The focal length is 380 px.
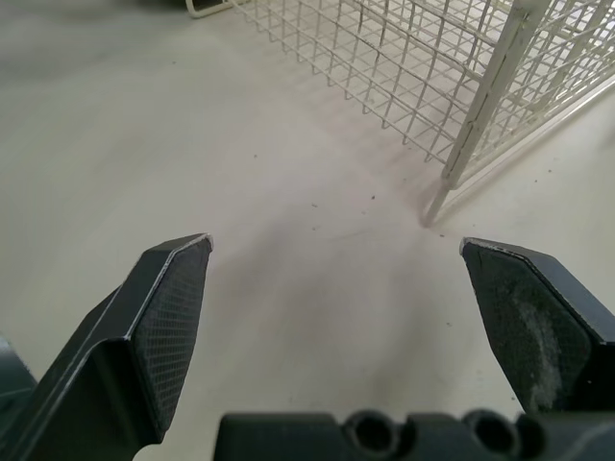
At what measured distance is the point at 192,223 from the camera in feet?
0.569

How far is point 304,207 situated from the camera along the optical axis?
7.01 inches

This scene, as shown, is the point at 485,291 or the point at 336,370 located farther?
the point at 336,370

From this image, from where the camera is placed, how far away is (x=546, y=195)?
174mm

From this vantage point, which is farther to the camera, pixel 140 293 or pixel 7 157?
pixel 7 157

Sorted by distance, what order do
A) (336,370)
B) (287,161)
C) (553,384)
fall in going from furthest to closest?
(287,161) > (336,370) > (553,384)

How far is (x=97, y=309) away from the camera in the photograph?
0.063 metres

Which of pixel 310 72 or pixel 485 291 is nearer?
pixel 485 291

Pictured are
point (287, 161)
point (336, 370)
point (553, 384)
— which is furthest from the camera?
point (287, 161)

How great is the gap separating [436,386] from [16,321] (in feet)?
0.540

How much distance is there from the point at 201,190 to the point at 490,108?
0.131m

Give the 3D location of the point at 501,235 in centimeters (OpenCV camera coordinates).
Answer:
(8.4, 0.2, 16.3)

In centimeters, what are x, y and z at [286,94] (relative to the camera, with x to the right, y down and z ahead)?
(-1.4, -8.4, 22.9)

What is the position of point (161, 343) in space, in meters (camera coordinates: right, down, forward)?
(-0.027, 0.021, 0.069)

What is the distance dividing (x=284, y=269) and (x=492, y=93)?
0.326 ft

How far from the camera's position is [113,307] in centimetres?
6.3

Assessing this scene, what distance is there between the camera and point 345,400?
127 mm

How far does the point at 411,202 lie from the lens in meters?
0.177

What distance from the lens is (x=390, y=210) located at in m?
0.175

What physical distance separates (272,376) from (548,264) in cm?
9.4

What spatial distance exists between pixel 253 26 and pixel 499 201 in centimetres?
21.2

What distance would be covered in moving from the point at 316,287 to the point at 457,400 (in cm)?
6.4

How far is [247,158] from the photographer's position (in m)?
0.198
